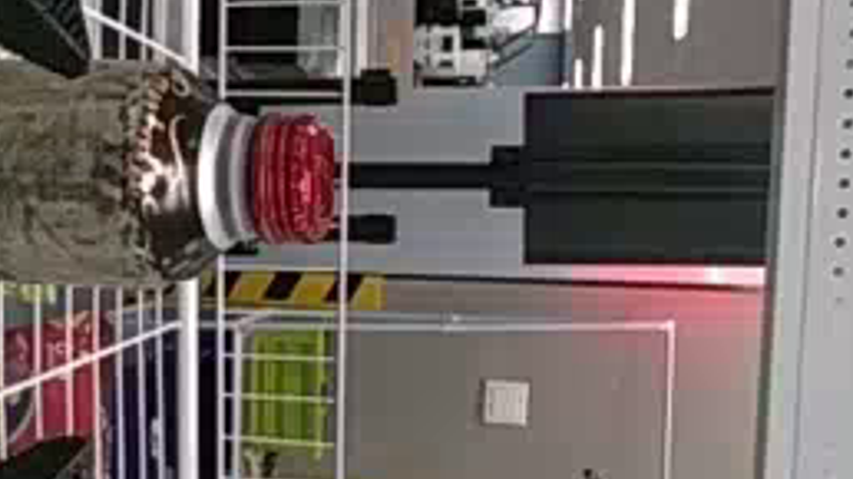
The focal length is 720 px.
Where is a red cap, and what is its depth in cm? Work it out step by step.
Position in the image: (292, 166)
Endpoints: (292, 117), (292, 242)
Size in pixels = 242 - 117 = 125 px
Real size ≈ 3.5 cm
Depth = focal length · real size / size in pixels = 720 · 3.5 / 125 = 20.2 cm
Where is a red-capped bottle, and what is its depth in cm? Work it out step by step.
Position in the image: (34, 176)
Endpoints: (90, 283), (94, 69)
Size in pixels = √((94 - 90)² + (283 - 69)²) = 214 px
Real size ≈ 5.9 cm
Depth = focal length · real size / size in pixels = 720 · 5.9 / 214 = 19.9 cm
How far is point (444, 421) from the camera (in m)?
2.085
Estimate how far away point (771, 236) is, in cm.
40.0
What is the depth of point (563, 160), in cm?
128.4
